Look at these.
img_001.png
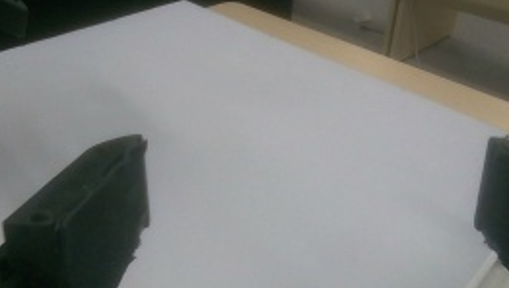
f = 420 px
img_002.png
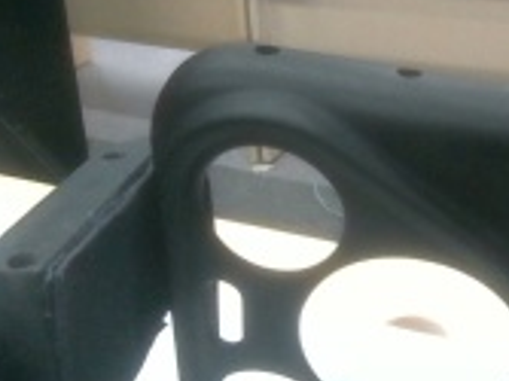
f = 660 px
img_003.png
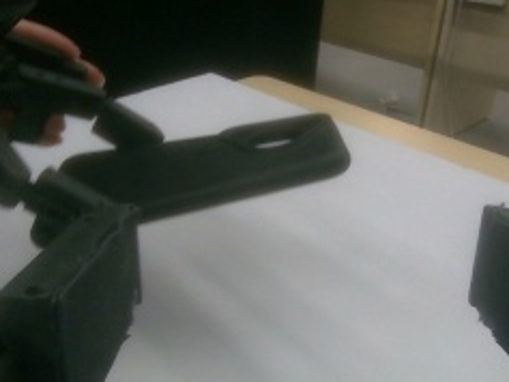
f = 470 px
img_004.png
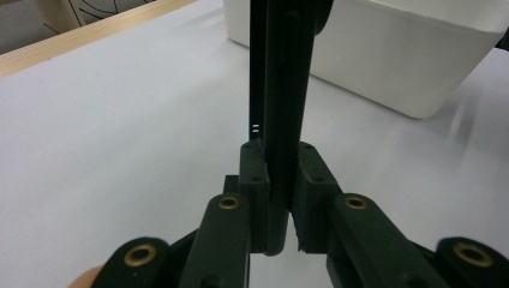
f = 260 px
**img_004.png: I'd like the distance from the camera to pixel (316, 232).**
Estimated at 80 mm.

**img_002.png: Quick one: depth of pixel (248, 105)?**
It's about 80 mm away.

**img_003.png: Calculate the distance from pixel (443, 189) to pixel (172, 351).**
It comes to 276 mm.

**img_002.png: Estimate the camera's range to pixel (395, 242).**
About 80 mm from the camera.

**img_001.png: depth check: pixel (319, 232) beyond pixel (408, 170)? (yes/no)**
no

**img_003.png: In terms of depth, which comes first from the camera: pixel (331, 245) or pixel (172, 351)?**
Pixel (172, 351) is closer to the camera.

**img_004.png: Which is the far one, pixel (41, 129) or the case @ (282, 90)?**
Pixel (41, 129), it's more distant.

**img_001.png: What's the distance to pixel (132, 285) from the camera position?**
263 mm, roughly.

